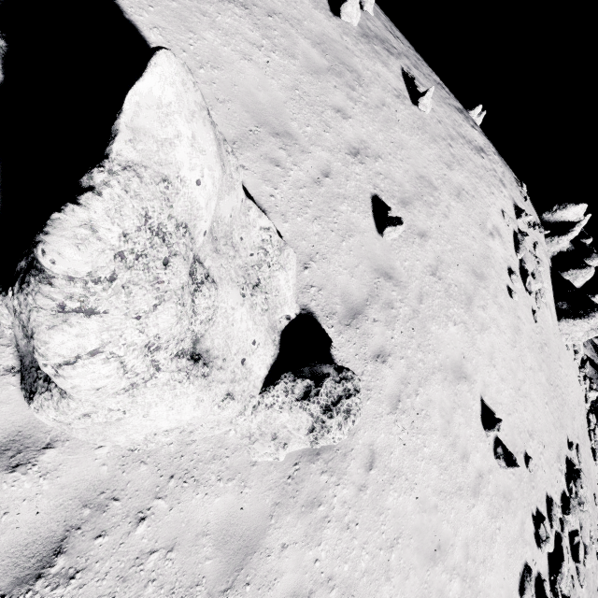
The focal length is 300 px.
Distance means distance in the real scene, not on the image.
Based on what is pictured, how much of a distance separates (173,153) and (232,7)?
631 centimetres

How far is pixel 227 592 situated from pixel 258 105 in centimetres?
786

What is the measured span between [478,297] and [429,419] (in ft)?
18.4

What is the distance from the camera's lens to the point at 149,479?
3.52 m

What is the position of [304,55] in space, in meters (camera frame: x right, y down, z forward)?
(0.13, -5.95, 7.30)

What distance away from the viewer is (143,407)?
116 inches

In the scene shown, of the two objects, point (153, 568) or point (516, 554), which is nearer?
point (153, 568)

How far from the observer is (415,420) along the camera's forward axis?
6844 millimetres

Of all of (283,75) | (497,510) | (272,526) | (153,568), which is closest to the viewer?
(153,568)

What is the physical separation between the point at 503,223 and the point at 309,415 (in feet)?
49.3

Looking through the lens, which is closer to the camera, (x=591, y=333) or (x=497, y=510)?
(x=497, y=510)

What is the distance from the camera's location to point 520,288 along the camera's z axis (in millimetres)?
14438

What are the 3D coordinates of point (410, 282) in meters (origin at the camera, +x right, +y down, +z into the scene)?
(2.98, -0.44, 7.97)

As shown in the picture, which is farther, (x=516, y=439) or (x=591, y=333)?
(x=591, y=333)

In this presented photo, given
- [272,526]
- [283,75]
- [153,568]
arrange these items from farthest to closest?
1. [283,75]
2. [272,526]
3. [153,568]

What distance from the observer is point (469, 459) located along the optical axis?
8039 millimetres

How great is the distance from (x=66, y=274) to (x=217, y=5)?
7.00 metres

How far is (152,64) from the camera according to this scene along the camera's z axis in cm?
201

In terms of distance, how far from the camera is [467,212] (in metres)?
11.5

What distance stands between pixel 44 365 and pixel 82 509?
6.58 feet

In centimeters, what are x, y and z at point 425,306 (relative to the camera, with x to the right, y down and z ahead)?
(346, 22, 818)

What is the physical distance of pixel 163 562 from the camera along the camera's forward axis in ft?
11.2

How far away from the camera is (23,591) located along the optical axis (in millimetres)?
2730
